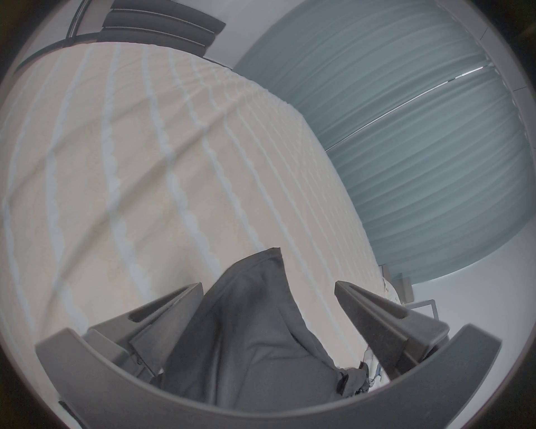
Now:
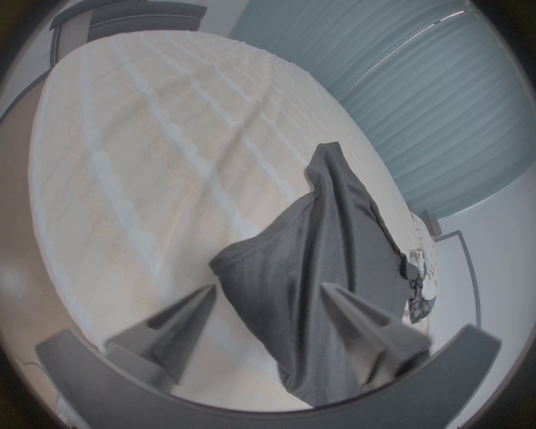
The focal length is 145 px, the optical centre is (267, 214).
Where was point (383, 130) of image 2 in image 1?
[369, 189]
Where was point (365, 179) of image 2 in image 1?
[318, 288]
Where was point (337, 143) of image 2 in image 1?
[277, 251]
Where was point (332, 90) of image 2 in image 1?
[324, 138]
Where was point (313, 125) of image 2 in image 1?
[243, 218]
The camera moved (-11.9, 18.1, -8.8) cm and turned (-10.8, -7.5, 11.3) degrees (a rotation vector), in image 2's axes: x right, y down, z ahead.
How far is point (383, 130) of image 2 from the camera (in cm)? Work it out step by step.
Same point in image 1: (369, 189)
Lens distortion: too large to triangulate
Depth by eye ~ 101.0 cm
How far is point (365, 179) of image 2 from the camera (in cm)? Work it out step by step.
Same point in image 1: (318, 288)
Lens distortion: too large to triangulate
Depth by eye ~ 37.7 cm
